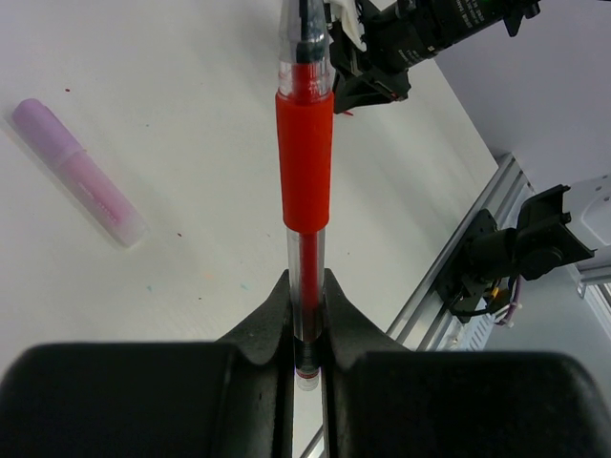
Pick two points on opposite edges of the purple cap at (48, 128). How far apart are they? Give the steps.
Real size ≈ 2.6 cm
Opposite edges: (30, 144), (59, 120)
Apparent size = sqrt((59 - 30)^2 + (144 - 120)^2) = 38 px
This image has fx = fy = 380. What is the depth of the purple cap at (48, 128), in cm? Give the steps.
Depth = focal length * real size / apparent size = 380 * 2.6 / 38 = 26.0 cm
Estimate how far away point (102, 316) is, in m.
0.255
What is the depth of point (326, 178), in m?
0.076
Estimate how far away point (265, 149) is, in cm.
37.7
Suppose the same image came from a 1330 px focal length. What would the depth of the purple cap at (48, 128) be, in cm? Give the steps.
Depth = focal length * real size / apparent size = 1330 * 2.6 / 38 = 91.0 cm
